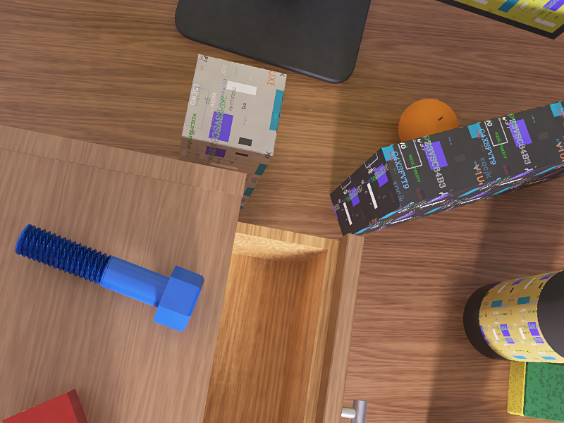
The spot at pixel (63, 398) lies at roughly 35.8 cm from the camera.
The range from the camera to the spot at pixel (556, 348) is 59.4 cm.
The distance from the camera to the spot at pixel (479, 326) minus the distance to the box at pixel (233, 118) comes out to 18.8 cm.
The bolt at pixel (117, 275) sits 38.5 cm from the camera.
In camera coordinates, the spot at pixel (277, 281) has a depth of 56.5 cm.
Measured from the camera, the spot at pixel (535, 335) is 61.4 cm away.
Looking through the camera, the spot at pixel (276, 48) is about 77.0 cm away.
